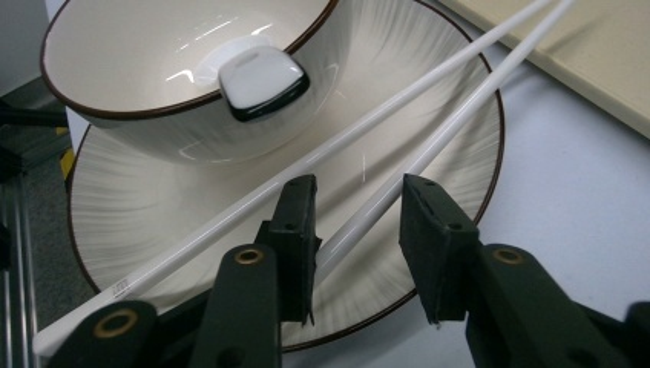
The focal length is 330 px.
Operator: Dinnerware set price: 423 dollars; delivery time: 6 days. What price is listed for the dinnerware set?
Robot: 423 dollars
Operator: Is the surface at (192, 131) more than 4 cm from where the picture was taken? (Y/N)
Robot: Y.
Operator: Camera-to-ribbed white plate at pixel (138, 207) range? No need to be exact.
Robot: 15 cm.
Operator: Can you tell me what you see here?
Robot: I see my dark gripper jaws in front of a pale dark-rimmed plate with a matching bowl on it, two long white sticks lying across, and a small white and black object at the bowl's rim.
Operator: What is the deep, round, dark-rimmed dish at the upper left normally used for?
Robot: It is normally used for holding and serving food such as soup or rice.
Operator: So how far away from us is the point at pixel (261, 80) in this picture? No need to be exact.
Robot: 7 cm.
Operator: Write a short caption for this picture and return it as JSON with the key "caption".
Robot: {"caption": "A robot gripper reaching toward pale tableware and two white sticks"}
